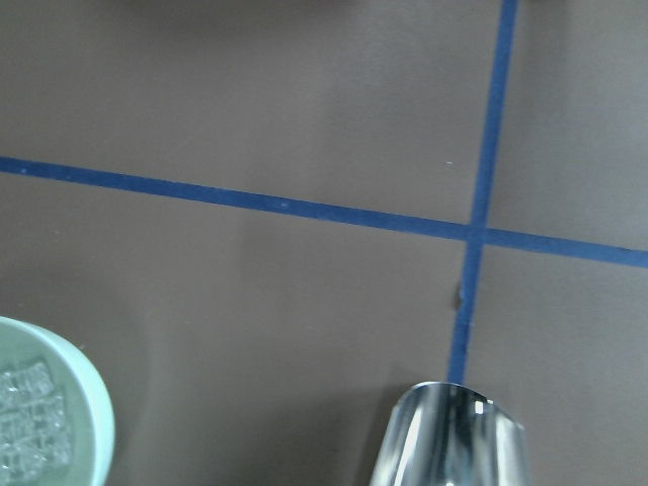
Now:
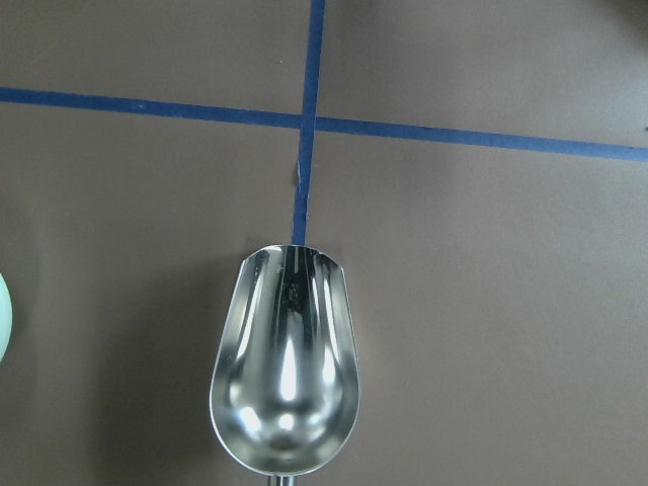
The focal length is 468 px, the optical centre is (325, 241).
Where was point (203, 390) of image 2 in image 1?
out of view
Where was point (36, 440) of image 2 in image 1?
out of view
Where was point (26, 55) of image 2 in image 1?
[167, 142]
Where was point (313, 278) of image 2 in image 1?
[481, 432]
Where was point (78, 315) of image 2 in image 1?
[187, 443]
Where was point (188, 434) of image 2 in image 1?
out of view
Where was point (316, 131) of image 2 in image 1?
[485, 245]
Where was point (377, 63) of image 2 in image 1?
[563, 169]
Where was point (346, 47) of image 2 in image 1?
[527, 149]
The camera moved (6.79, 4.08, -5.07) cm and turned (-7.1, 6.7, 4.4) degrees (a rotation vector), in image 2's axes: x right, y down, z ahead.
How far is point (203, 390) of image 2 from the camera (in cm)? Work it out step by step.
Match in image 1: out of view, so can't triangulate
Depth ~ 33.9 cm
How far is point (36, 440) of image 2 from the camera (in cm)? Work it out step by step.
Match in image 1: out of view, so can't triangulate
Depth ~ 33.1 cm
